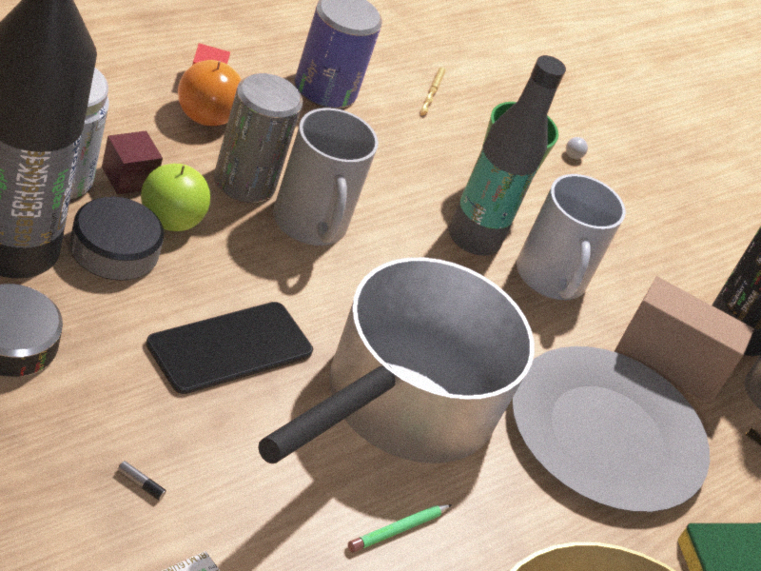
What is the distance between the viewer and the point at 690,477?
142.8cm

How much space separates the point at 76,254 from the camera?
1411 millimetres

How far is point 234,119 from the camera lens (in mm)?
1485

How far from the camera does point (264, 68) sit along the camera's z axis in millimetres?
1710

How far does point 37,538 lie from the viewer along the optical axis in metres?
1.198

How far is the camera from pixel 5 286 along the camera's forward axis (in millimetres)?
1325

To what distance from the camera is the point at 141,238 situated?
55.70 inches

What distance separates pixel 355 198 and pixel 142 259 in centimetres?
22.9

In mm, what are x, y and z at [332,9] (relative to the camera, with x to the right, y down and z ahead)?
(-52, -297, 1632)

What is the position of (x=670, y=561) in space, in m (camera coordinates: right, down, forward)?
(0.262, 0.249, 1.365)

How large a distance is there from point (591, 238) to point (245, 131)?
1.180ft

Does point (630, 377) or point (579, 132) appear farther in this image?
point (579, 132)

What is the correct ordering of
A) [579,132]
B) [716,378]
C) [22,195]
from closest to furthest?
[22,195] < [716,378] < [579,132]

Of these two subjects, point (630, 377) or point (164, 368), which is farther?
point (630, 377)

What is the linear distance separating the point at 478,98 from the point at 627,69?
245 mm

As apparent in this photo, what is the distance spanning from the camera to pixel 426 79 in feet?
5.853

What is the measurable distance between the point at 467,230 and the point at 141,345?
0.384 m
